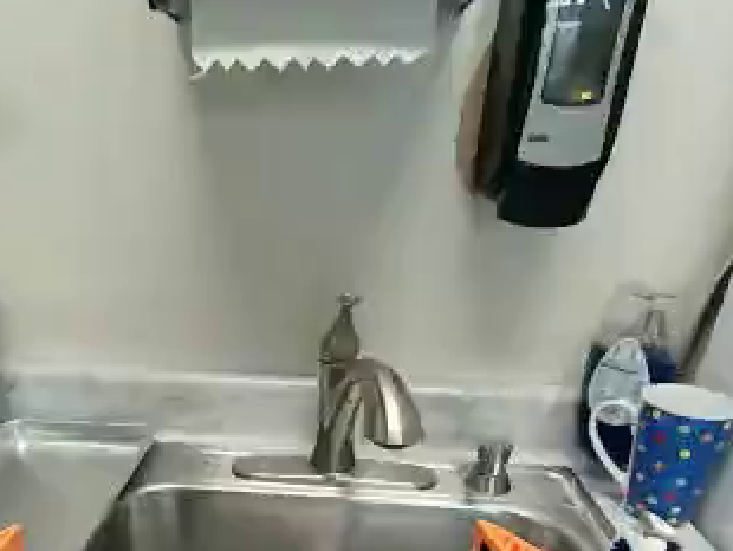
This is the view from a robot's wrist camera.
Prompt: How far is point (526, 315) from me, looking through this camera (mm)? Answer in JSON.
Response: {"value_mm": 729}

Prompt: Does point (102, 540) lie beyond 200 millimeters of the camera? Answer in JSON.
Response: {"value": true}

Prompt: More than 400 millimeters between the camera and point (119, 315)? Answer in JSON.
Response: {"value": true}

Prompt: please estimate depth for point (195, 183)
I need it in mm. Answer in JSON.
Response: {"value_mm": 668}

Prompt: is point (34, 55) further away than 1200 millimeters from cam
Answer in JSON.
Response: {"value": false}

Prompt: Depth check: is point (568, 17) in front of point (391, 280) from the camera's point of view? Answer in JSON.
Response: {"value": true}

